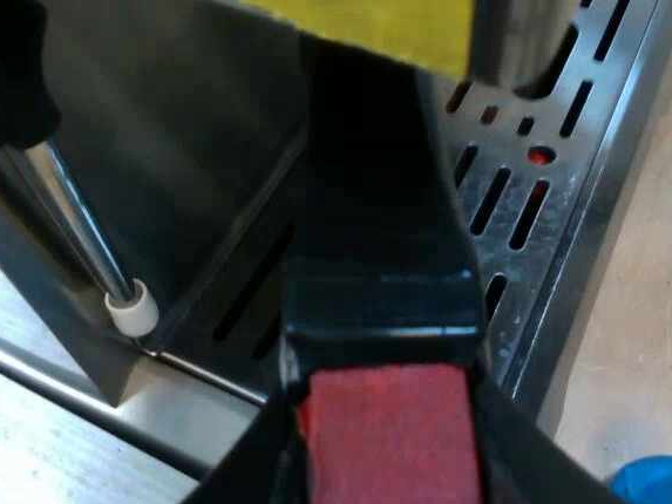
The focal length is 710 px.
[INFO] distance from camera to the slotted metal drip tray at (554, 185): 27.5 centimetres
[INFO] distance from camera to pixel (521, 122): 29.5 centimetres
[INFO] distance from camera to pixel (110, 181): 19.2 centimetres
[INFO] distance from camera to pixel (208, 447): 22.6 centimetres
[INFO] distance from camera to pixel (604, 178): 27.8 centimetres
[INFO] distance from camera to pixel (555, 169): 28.0 centimetres
